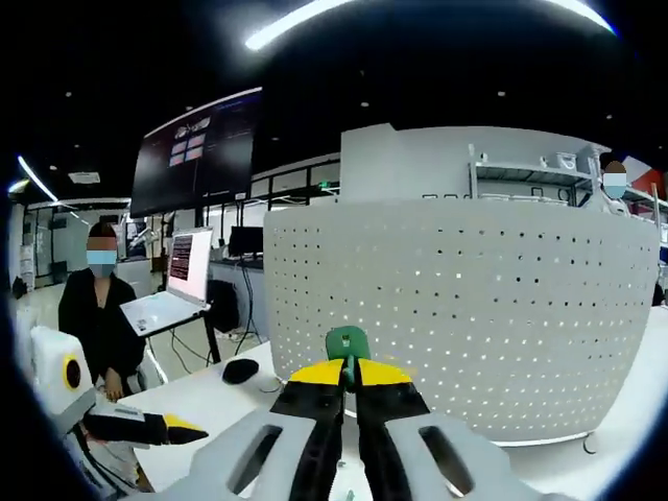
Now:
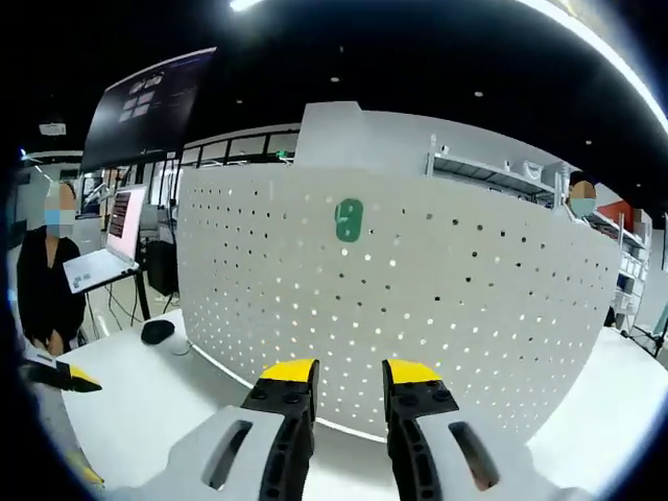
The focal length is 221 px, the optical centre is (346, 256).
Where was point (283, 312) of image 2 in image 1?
[401, 338]
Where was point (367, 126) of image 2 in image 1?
[403, 146]
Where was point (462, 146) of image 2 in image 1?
[500, 150]
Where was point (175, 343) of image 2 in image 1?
[262, 381]
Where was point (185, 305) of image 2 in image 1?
[276, 342]
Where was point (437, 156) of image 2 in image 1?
[478, 165]
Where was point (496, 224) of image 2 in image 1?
[570, 234]
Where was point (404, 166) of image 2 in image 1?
[448, 180]
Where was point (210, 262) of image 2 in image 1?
[312, 299]
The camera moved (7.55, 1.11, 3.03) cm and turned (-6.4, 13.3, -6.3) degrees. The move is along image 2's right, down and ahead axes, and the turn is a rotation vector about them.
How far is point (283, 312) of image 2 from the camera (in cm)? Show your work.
Match in image 1: (401, 338)
Lens distortion: too large to triangulate
Estimated depth ~ 26.5 cm
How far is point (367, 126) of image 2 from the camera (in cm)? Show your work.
Match in image 1: (403, 146)
Lens distortion: too large to triangulate
Estimated depth ~ 252.7 cm
